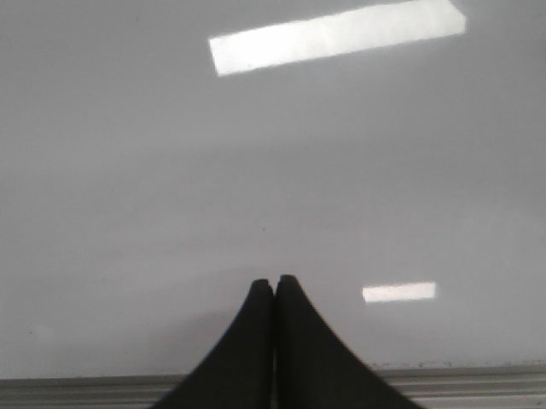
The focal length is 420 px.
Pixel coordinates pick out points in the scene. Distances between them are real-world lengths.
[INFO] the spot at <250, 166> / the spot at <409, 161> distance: 5.8cm
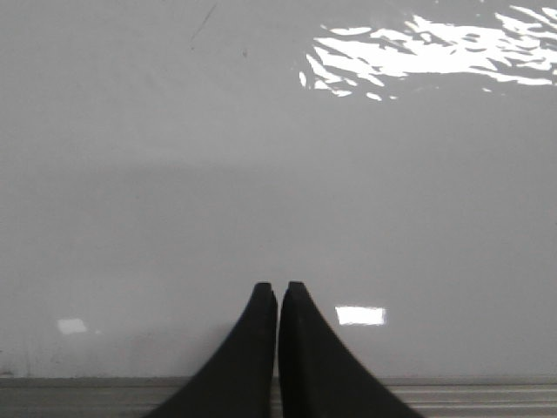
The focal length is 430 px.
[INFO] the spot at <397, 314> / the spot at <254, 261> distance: 5.2cm
